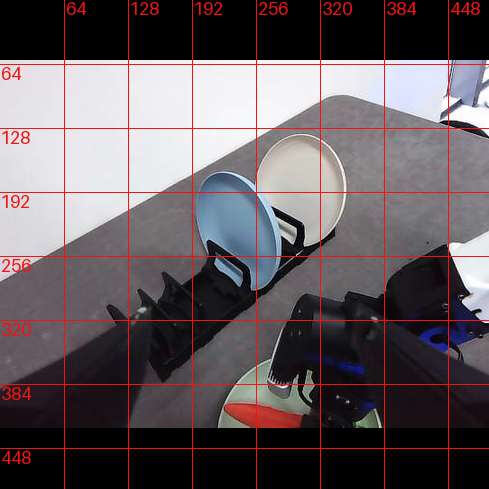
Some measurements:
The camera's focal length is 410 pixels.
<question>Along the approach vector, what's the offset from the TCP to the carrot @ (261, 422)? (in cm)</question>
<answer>29.0</answer>
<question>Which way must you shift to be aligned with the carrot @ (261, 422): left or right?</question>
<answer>right</answer>
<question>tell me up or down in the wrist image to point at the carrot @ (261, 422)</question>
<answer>down</answer>
